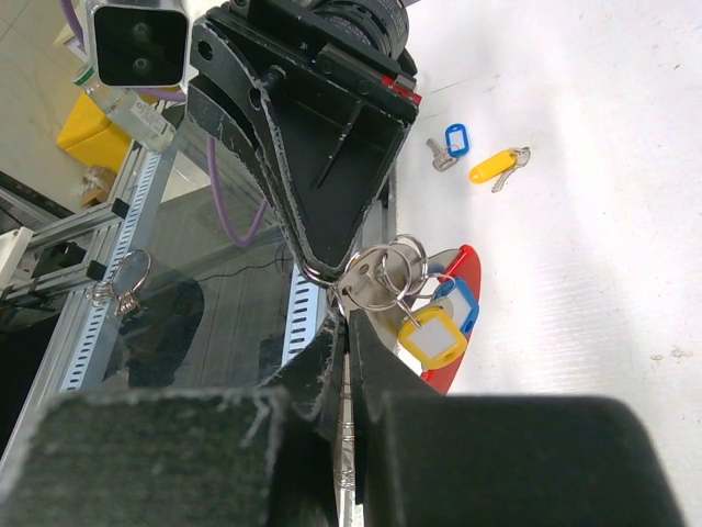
> Answer this for the image: the spot at (89, 346) closer to the camera than the spot at (476, 98)?
A. Yes B. No
B. No
> So how far away from us is the spot at (142, 192) in this picture?
A. 29.2 in B. 62.4 in
A. 29.2 in
> Quick one: the spot at (467, 202) nearer the lens than the spot at (352, 210)?
A. Yes B. No
B. No
> What depth would a depth sensor at the camera report for the spot at (402, 452)?
A. 0.8 in B. 1.3 in
B. 1.3 in
> Taking depth into account, what's the distance between the spot at (476, 98) and the spot at (89, 346)?
A. 44.6 in B. 24.1 in
B. 24.1 in
> Please tell me the depth of the spot at (188, 374) as seen from the camera.
A. 19.6 in B. 7.4 in C. 12.1 in
A. 19.6 in
